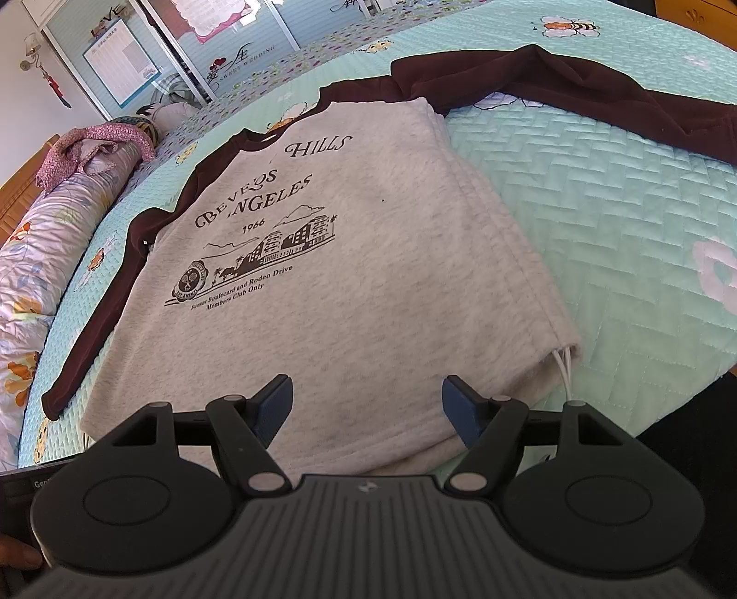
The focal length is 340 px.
Q1. Let me know the depth of the spot at pixel 158,154. Report lengths in inches. Round it.
A1. ~44 inches

Q2. Camera distance of the spot at pixel 222,382? Report lengths in inches. Round it.
A2. ~9 inches

Q3. how far the spot at pixel 222,382 from the spot at pixel 570,230
Report lengths in inches. Round it.
A3. ~10 inches

Q4. What's the depth of the spot at pixel 546,249 in this frame? Report lengths in inches. Round it.
A4. ~7 inches

Q5. Is the distance from the camera to the spot at pixel 570,230 smaller than the distance from the camera to the spot at pixel 502,351? (yes/no)
A5. No

